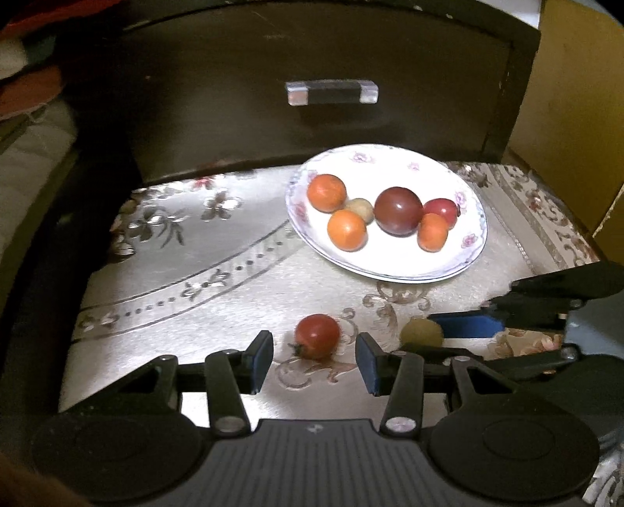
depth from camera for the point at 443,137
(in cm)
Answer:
Maybe 31.4 cm.
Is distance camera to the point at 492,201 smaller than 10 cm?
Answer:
No
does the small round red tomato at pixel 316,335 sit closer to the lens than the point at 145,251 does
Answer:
Yes
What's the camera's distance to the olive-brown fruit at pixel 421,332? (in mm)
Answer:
Maybe 167 mm.
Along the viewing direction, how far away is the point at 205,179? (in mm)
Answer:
Around 295 mm.
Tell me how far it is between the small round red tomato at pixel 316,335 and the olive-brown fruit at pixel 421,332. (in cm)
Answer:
They're about 6.5 cm apart.
